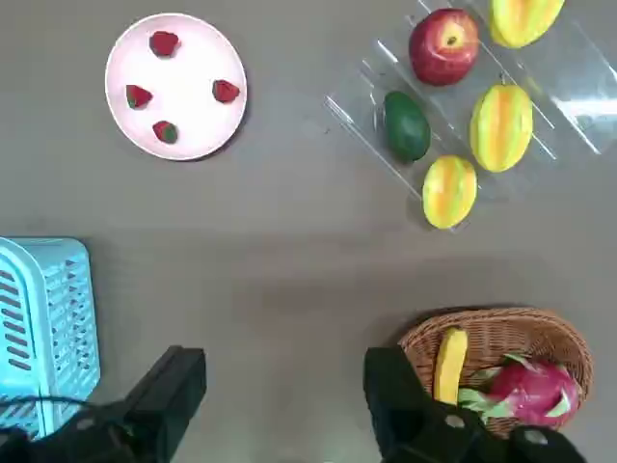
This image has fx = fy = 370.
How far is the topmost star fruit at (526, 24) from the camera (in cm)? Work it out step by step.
True size ≈ 5.8 cm
Edges: (489, 24), (551, 24)
Size in the image = 551 - 489 = 62 px
Distance from the camera = focal length * true size / size in the image = 370 * 5.8 / 62 = 34.6 cm
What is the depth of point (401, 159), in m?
0.58
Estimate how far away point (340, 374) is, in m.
0.65
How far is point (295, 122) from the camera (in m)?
0.56
